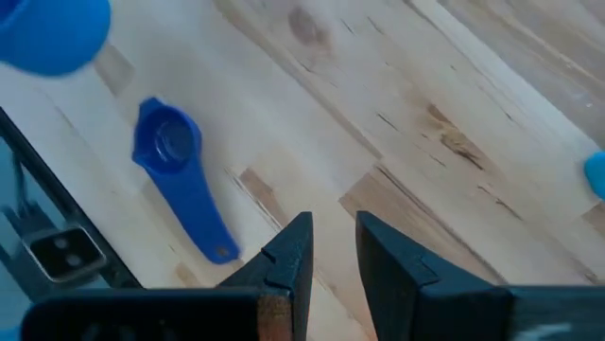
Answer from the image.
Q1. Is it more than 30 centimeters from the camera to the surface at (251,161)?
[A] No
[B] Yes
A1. A

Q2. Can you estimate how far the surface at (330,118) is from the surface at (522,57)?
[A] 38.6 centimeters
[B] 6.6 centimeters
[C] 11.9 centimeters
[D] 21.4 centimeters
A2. C

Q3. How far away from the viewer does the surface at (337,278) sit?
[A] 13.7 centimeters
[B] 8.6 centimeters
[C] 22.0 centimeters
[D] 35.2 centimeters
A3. C

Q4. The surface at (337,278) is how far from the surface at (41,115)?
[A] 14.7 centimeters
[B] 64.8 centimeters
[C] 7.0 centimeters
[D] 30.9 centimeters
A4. D

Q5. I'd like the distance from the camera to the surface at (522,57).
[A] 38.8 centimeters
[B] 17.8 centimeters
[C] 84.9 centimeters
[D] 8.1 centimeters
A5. B

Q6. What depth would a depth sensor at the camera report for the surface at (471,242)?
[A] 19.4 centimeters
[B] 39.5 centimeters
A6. A

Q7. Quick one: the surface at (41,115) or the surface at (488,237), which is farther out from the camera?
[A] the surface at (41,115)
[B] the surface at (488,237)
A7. A

